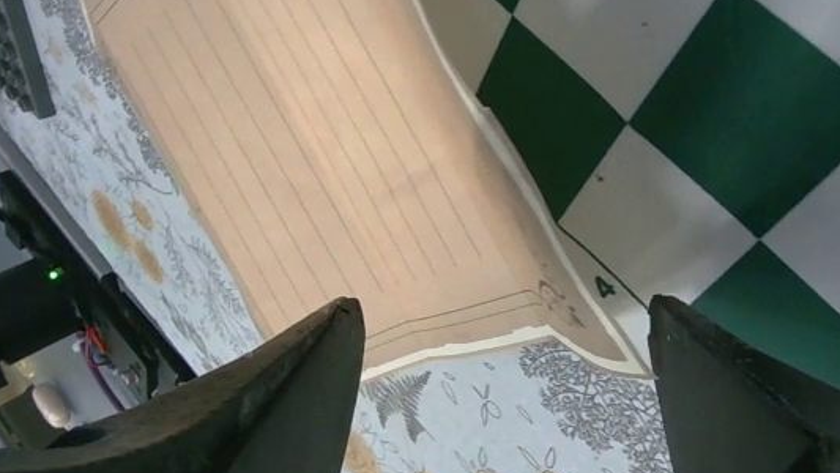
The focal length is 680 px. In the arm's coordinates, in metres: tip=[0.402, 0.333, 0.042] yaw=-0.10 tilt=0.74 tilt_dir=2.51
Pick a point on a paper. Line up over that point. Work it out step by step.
Paper: at (352, 174)
Where the gripper would land: (588, 244)
Error right in the picture: about -0.092 m
Error up in the picture: about -0.008 m (measured in the arm's xy plane; from this camera angle, the point appears above the landing spot)
Picture right, in the arm's axes = (cos(yaw), sin(yaw)) = (cos(-0.10), sin(-0.10)) = (0.995, -0.100)
Picture up, in the arm's axes = (-sin(yaw), cos(yaw)) = (0.100, 0.995)
Move = error right * picture right + error up * picture up = -0.092 * (0.995, -0.100) + (-0.008) * (0.100, 0.995) = (-0.092, 0.001) m
Goal = tip + move = (0.402, 0.333) + (-0.092, 0.001) = (0.310, 0.334) m
Length of the move = sqrt((-0.092)^2 + 0.001^2) = 0.092 m
Lined up before moving (within 0.02 m)? 0.092 >= 0.02, so no
